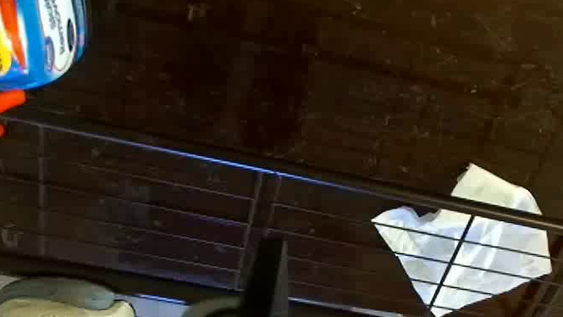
Q: the camera and the dark glossy table at (x=302, y=43) more than 10 inches apart? (Y/N)
A: Y
Q: distance camera the point at (x=147, y=271)
(in inches)
A: 32.9
Q: What's the range from the camera to the point at (x=554, y=73), in inches?
A: 25.2
Q: how far is it the dark glossy table at (x=302, y=43) to the point at (x=147, y=271)
(in inches)
A: 15.0
Q: What's the range from the camera to the point at (x=267, y=31), in inches?
A: 25.6
Q: Give me the depth of the point at (x=118, y=123). (in inches)
A: 28.5
Q: If I'm looking through this camera, how far away is the point at (x=206, y=169), in inches?
A: 29.3
